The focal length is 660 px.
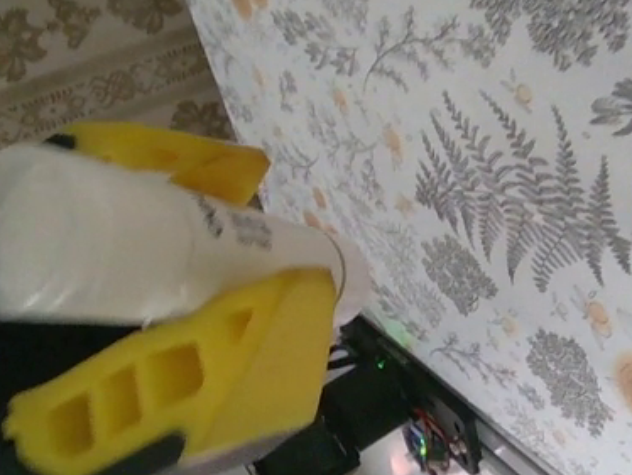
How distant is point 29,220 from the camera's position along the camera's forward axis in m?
0.101

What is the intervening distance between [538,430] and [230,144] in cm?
31.6

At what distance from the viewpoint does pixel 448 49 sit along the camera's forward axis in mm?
290

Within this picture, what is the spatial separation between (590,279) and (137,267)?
8.56 inches

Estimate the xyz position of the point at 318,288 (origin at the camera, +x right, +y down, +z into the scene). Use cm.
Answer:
(0.1, 0.9, 12.3)

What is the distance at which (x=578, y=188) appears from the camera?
0.252m

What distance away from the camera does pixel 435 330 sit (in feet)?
1.478

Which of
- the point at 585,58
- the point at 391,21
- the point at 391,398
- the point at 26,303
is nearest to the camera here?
the point at 26,303

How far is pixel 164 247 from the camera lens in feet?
0.365

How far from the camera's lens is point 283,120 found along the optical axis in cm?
53.4

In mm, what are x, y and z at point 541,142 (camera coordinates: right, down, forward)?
(91, -38, 260)

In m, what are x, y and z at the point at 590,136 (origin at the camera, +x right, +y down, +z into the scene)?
(0.100, -0.037, 0.233)

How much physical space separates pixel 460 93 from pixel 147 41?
476mm

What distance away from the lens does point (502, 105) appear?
272mm

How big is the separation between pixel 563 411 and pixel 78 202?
0.306 metres

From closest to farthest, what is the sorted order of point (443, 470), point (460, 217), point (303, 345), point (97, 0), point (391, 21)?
point (303, 345)
point (391, 21)
point (460, 217)
point (443, 470)
point (97, 0)

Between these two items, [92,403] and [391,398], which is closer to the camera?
[92,403]

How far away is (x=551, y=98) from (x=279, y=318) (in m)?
0.170

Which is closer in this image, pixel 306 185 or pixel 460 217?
pixel 460 217

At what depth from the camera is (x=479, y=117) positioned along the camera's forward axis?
0.954 feet

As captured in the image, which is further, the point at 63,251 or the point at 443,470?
the point at 443,470

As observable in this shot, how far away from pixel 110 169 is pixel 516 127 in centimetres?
20.0

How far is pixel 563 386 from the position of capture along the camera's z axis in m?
0.327
